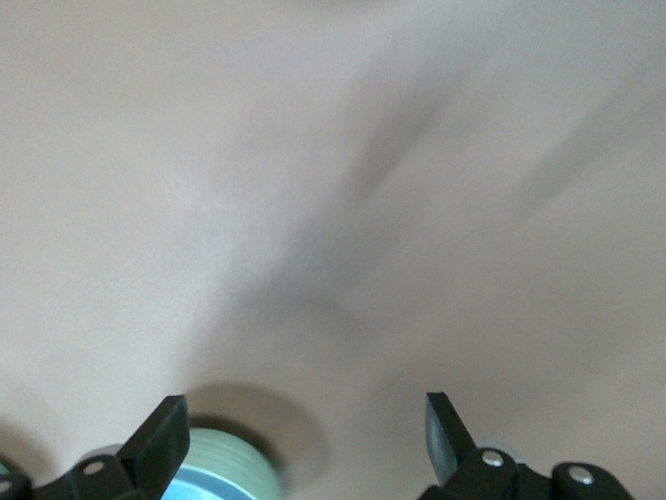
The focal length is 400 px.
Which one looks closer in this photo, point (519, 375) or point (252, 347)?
point (519, 375)

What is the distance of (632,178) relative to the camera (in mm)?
200

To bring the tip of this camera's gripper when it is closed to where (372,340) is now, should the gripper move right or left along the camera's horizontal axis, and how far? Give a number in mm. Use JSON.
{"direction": "right", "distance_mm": 35}

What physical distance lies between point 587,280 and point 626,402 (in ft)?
0.322

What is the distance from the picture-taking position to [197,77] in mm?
210

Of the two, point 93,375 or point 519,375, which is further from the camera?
point 93,375

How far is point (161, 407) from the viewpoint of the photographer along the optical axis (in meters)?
0.135

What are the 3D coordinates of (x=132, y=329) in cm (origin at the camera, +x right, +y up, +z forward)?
(-15.0, -5.8, 29.7)

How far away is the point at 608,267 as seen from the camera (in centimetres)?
22.1

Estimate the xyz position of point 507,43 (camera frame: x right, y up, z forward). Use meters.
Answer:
(0.079, 0.096, 0.184)

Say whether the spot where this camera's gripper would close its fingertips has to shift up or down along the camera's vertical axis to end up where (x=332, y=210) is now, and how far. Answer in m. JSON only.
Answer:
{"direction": "up", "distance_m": 0.083}

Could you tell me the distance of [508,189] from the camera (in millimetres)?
212

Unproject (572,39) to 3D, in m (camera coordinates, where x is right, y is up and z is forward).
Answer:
(0.107, 0.095, 0.179)

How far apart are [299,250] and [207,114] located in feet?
0.303

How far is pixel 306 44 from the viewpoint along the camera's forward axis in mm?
196

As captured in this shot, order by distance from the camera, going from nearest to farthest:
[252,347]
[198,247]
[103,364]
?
[198,247] < [252,347] < [103,364]

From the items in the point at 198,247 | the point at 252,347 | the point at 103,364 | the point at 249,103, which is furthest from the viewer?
the point at 103,364

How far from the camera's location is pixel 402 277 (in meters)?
0.244

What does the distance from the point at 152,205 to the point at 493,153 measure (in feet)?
0.657

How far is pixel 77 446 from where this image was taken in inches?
14.65

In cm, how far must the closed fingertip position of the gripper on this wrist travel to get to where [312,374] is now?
12.8

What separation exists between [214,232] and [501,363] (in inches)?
7.90

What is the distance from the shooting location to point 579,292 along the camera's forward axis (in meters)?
0.230

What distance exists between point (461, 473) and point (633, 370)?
214mm

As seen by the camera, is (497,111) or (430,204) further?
(430,204)

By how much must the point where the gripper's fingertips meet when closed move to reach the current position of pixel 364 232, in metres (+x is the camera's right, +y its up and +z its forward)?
(0.028, 0.071, 0.071)

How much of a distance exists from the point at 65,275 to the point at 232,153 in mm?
163
